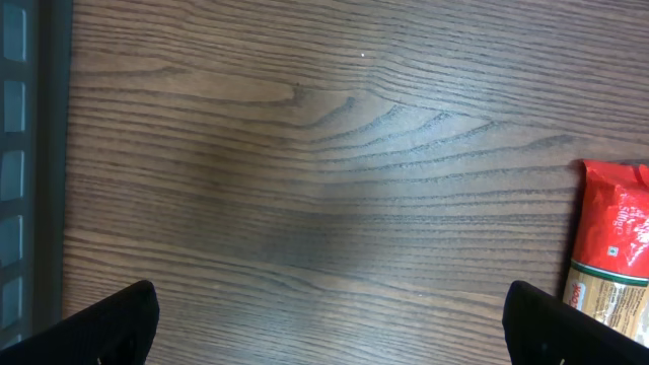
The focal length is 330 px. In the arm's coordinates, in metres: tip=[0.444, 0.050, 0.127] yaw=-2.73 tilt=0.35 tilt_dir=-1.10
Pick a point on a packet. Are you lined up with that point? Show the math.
Packet: pixel (606, 293)
Going straight down, the gripper lands at: (328, 211)
Gap right in the picture ~ 0.174 m
Gap up in the picture ~ -0.044 m
Picture right, in the arm's axes = (cos(yaw), sin(yaw)) = (cos(-2.73), sin(-2.73)) = (-0.916, -0.400)
Picture up, in the arm's axes = (-sin(yaw), cos(yaw)) = (0.400, -0.916)
Move = gap right * picture right + gap up * picture up = 0.174 * (-0.916, -0.400) + (-0.044) * (0.400, -0.916) = (-0.177, -0.029) m
Target = tip + move = (0.444, 0.050) + (-0.177, -0.029) = (0.267, 0.021) m
Distance to move = sqrt((-0.177)**2 + (-0.029)**2) = 0.179 m
Lined up (within 0.02 m)? 0.179 >= 0.02, so no
